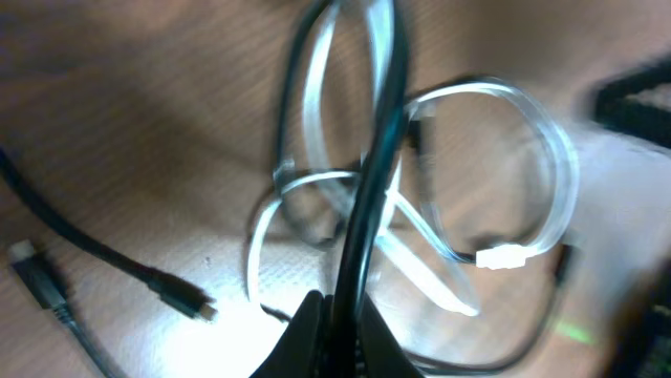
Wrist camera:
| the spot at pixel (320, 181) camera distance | 7 inches |
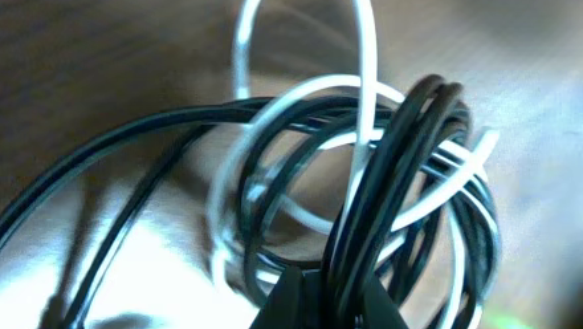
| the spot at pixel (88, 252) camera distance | 5 inches |
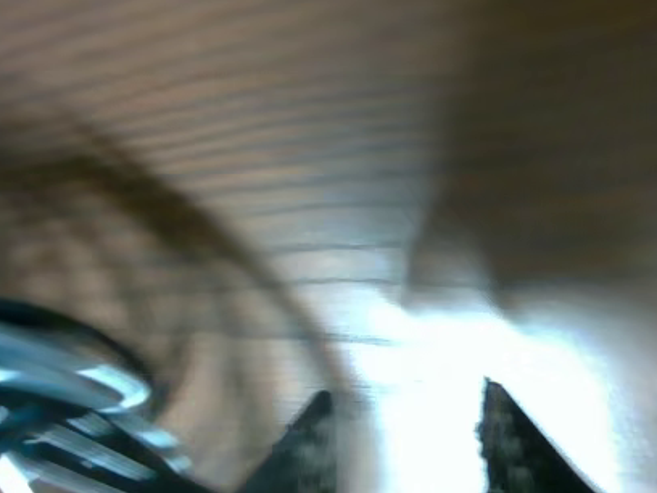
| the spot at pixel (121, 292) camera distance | 6 inches |
